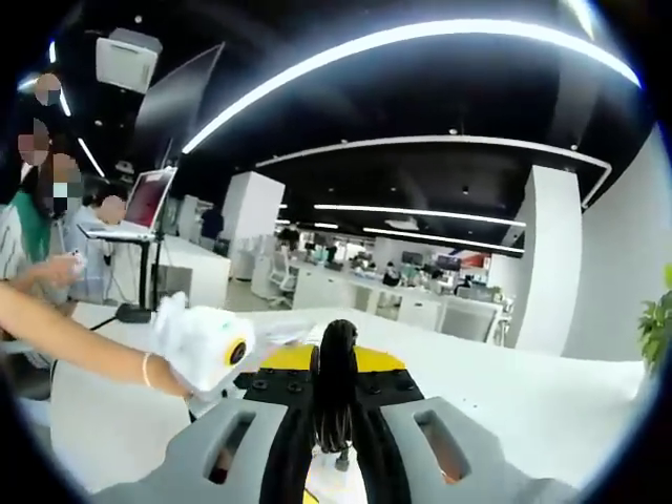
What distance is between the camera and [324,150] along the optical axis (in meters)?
3.295

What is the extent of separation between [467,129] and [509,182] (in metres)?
1.266

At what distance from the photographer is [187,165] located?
14.052ft

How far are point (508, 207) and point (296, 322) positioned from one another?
4294 millimetres

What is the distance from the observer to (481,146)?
2.147 meters

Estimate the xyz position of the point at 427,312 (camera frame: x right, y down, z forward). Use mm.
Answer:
(924, 605, 2011)

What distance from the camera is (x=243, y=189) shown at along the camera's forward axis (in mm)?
4284

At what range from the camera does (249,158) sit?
13.471ft

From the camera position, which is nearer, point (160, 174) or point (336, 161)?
point (160, 174)

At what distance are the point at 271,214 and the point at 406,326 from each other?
13.983ft

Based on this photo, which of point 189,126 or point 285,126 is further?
point 285,126

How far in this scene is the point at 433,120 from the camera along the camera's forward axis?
2102mm

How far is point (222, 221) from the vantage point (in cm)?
447.3

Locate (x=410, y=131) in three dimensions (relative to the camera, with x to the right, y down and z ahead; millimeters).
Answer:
(972, -1550, 2452)

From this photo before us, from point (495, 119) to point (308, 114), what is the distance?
236.2 centimetres

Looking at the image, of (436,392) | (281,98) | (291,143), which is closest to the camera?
(436,392)

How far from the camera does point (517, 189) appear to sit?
2.542 m

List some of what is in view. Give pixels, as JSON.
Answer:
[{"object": "black cable", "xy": [339, 369]}]
